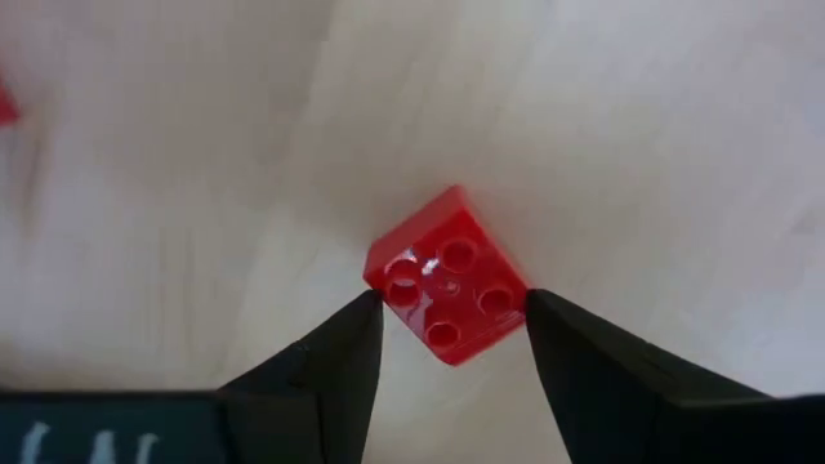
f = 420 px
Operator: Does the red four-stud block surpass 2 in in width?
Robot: No.
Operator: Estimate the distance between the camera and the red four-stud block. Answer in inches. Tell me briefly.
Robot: Somewhere near 3.9 in.
